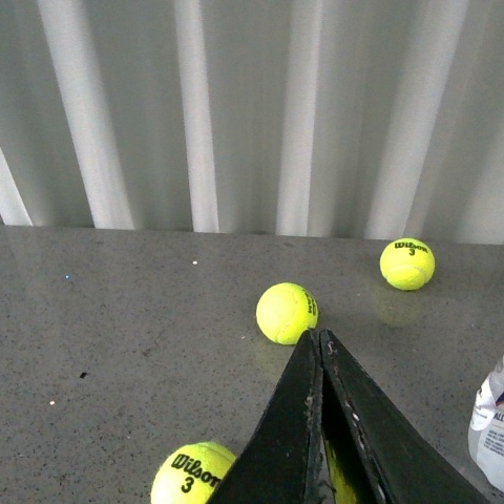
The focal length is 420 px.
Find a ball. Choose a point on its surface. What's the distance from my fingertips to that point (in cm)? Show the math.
Where the fingertips would meet: at (308, 346), depth ≈ 10.2 cm
Ball: at (287, 310), depth ≈ 43.9 cm
Ahead = object depth - fingertip depth = 43.9 - 10.2 = 33.7 cm
Right of the fingertips ≈ 0.7 cm
Down from the fingertips ≈ 3.3 cm
Total distance = sqrt(ahead^2 + right^2 + down^2) = sqrt(33.7^2 + 0.7^2 + 3.3^2) = 33.9 cm
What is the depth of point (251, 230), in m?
0.69
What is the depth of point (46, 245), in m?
0.61
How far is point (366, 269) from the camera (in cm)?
60.7
